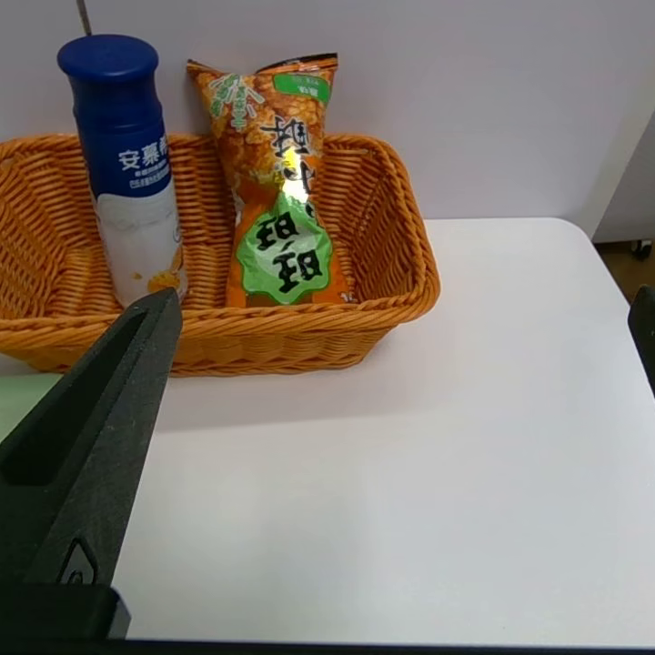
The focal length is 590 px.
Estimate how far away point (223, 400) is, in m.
0.39
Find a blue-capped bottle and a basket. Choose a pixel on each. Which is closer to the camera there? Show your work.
Blue-capped bottle: at (106, 62), depth ≈ 29.4 cm
Basket: at (14, 287), depth ≈ 39.4 cm
Compare the depths: 29.4 < 39.4
Closer: blue-capped bottle
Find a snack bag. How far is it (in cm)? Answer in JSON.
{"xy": [264, 105], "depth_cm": 37.7}
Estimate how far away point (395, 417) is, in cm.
39.4
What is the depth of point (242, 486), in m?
0.35
